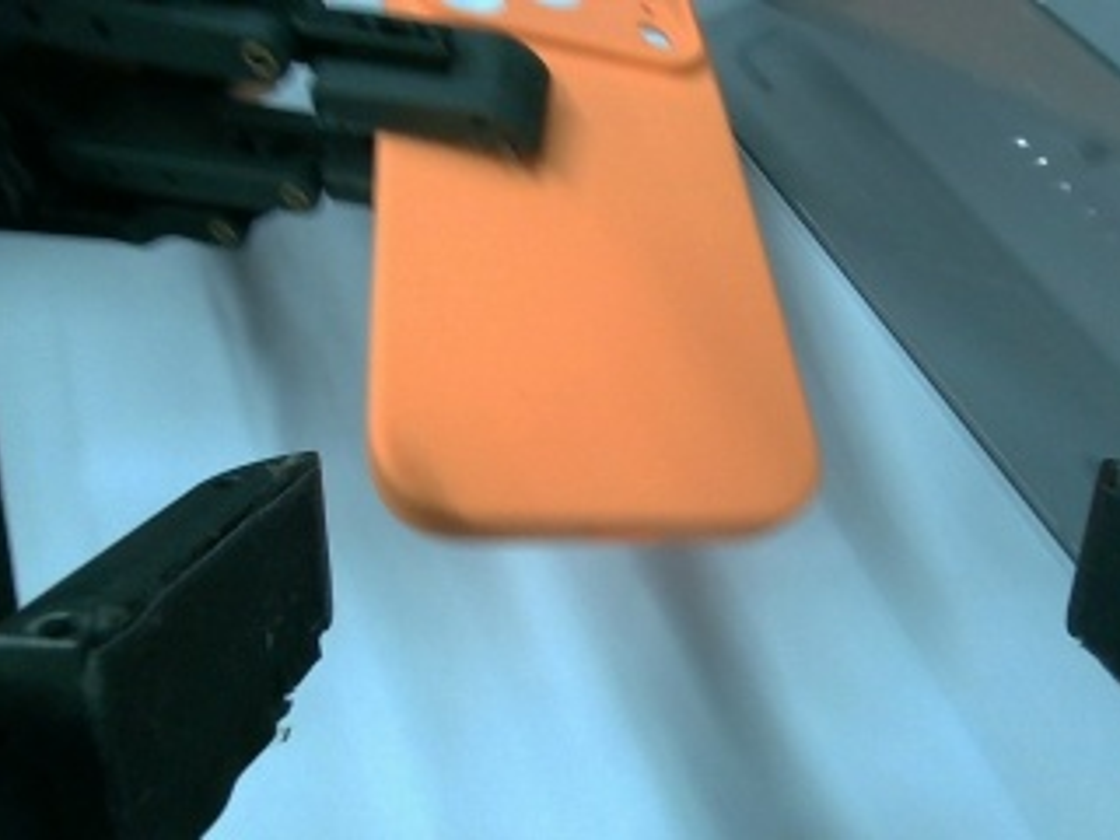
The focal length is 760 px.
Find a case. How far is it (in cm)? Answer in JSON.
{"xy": [582, 334], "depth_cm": 12.4}
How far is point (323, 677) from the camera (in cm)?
18.2
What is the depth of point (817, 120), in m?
0.23
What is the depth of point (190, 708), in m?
0.06
